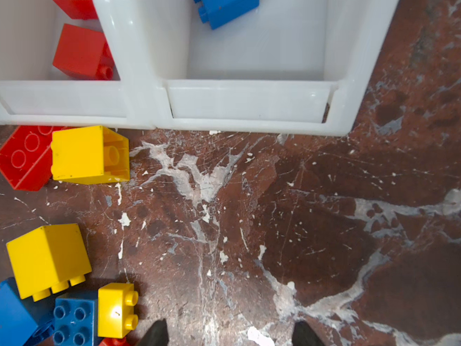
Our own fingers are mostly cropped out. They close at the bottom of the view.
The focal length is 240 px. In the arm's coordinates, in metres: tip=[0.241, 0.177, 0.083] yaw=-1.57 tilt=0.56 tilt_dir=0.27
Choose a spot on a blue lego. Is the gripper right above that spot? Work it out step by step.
Blue lego: at (225, 3)
Spot straight below the gripper: (247, 279)
Error right in the picture ≈ -0.012 m
Error up in the picture ≈ 0.179 m
Picture right, in the arm's axes = (cos(yaw), sin(yaw)) = (cos(-1.57), sin(-1.57)) = (0.001, -1.000)
Picture up, in the arm's axes = (-sin(yaw), cos(yaw)) = (1.000, 0.001)
Move = error right × picture right + error up × picture up = -0.012 × (0.001, -1.000) + 0.179 × (1.000, 0.001) = (0.179, 0.012) m
Target = tip + move = (0.241, 0.177) + (0.179, 0.012) = (0.420, 0.189) m
Distance to move = √(0.179² + 0.012²) = 0.179 m
Lined up (within 0.02 m)? 0.179 ≥ 0.02, so no
